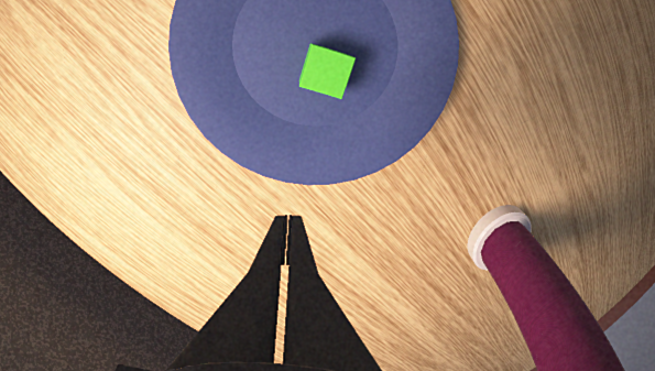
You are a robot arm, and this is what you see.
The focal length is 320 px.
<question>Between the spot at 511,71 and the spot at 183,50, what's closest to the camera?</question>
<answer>spot at 183,50</answer>
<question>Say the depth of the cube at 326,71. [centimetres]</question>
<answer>22.6</answer>
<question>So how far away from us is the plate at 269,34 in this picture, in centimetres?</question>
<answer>23.9</answer>
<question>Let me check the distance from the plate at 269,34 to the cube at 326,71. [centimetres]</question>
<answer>6.3</answer>
